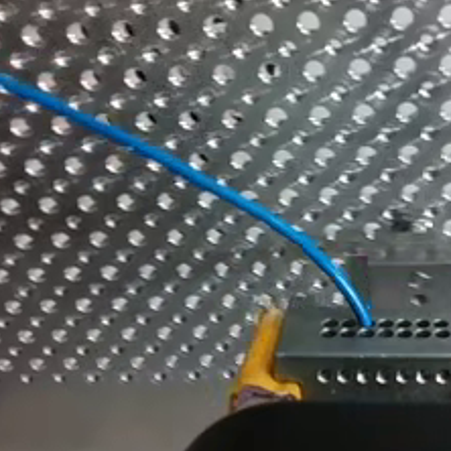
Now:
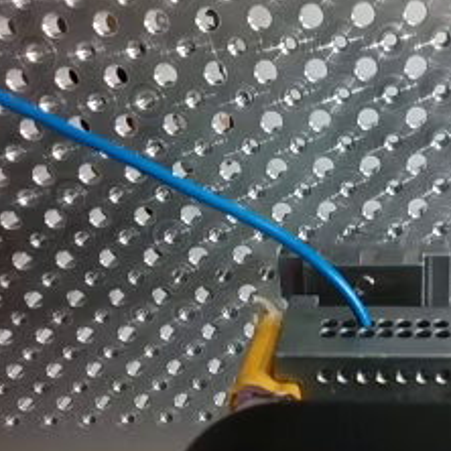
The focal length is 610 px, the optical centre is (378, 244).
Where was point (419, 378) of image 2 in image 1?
moved
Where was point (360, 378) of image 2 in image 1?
moved
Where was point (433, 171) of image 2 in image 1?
out of view
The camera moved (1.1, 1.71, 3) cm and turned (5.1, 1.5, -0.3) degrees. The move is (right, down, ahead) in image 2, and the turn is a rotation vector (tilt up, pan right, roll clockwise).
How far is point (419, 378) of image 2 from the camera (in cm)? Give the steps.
Same point in image 1: it moved, so can't triangulate
Depth ≈ 11.5 cm
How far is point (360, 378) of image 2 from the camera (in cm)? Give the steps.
Same point in image 1: it moved, so can't triangulate
Depth ≈ 11.5 cm
